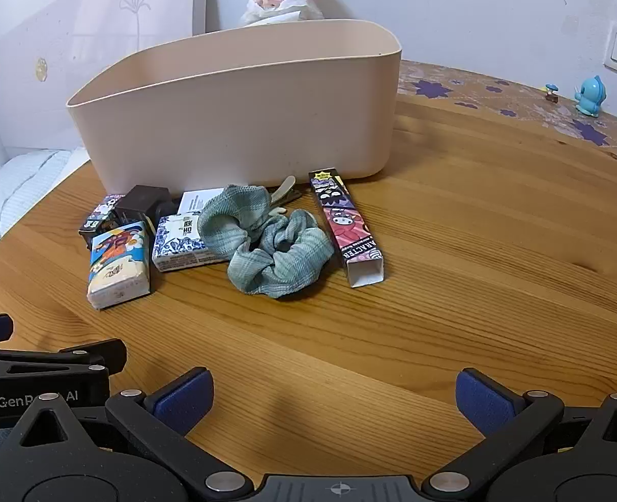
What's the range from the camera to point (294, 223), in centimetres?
Point (294, 223) sits about 26 centimetres away.
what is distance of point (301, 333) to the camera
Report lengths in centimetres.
The camera is 23 centimetres from point (301, 333).
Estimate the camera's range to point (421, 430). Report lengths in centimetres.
Around 18 centimetres.
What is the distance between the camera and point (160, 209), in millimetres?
Maybe 295 millimetres.
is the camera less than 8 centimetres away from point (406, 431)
nope
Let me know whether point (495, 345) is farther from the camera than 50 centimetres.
nope
